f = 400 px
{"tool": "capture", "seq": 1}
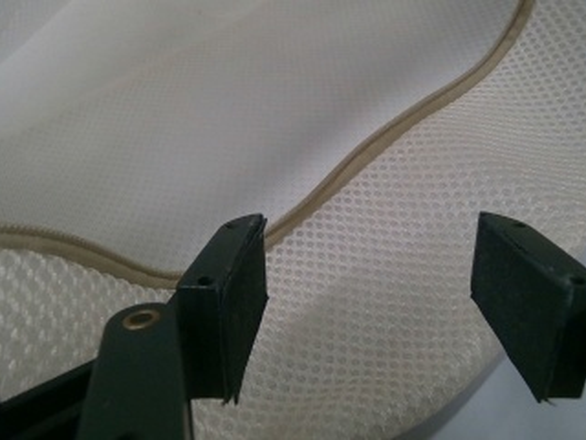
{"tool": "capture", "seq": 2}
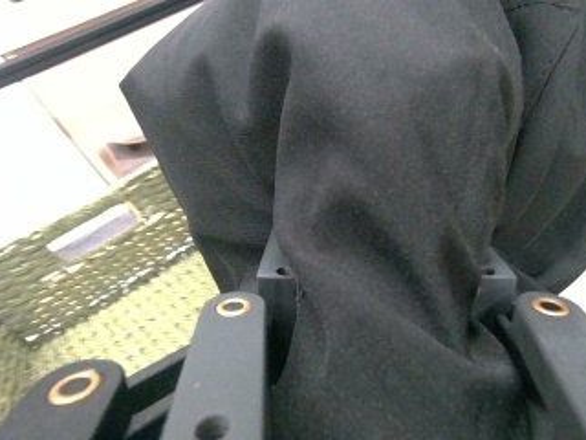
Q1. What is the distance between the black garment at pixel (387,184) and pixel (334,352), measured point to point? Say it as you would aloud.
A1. Three centimetres

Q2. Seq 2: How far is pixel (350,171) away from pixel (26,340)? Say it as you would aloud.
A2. Forty-seven centimetres

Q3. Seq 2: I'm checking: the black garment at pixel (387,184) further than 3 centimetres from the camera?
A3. Yes

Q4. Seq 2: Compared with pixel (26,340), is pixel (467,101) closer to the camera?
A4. Yes

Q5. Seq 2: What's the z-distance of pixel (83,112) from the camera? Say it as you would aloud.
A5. One hundred thirty-six centimetres

